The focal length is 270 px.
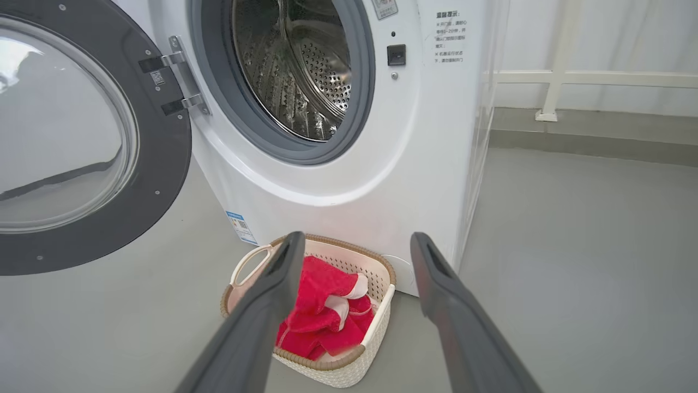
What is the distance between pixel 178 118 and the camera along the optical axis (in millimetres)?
495

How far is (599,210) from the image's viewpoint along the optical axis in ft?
2.299

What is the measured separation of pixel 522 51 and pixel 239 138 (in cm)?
106.3

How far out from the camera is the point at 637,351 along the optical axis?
1.395ft

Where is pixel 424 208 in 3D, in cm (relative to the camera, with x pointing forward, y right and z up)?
(40.5, 11.8, -2.1)

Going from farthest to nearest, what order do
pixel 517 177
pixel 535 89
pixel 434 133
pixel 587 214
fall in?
pixel 535 89 → pixel 517 177 → pixel 587 214 → pixel 434 133

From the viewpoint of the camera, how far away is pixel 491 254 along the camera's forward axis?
64.0 centimetres

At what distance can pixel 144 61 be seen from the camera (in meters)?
0.435

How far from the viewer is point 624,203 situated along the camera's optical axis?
70.5cm

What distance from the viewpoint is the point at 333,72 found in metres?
0.719

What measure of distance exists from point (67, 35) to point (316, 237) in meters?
0.504

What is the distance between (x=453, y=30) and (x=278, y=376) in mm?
593

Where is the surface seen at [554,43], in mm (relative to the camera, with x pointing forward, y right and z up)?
(921, 740, 538)

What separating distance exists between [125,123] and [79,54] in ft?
0.356

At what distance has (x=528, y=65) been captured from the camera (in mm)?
991

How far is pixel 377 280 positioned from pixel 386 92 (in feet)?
1.085

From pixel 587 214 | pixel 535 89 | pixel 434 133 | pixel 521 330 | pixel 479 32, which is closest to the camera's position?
pixel 479 32

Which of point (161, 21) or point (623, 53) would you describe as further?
point (623, 53)

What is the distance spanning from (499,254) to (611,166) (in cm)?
58.3

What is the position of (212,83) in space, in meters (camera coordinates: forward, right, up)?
(0.487, -0.246, 0.205)

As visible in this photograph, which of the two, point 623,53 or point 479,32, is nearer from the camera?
point 479,32

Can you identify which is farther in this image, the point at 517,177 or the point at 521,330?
the point at 517,177

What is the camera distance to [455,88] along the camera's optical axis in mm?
292
